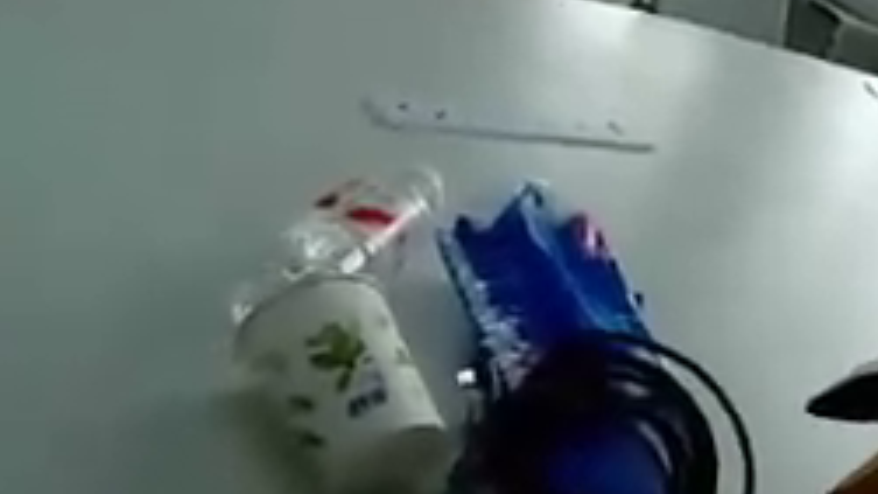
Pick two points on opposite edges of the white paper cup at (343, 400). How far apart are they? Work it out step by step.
True size ≈ 5.6 cm
Opposite edges: (289, 428), (415, 365)
Size in the image = √((415 - 289)² + (428 - 365)²) = 141 px
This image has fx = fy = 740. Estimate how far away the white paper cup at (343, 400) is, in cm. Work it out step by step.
Depth = focal length × true size / size in the image = 740 × 5.6 / 141 = 29.4 cm
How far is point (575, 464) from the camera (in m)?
0.312
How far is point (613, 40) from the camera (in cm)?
107.4
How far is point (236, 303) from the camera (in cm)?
37.7
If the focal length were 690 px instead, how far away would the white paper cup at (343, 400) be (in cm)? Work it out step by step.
Depth = focal length × true size / size in the image = 690 × 5.6 / 141 = 27.4 cm
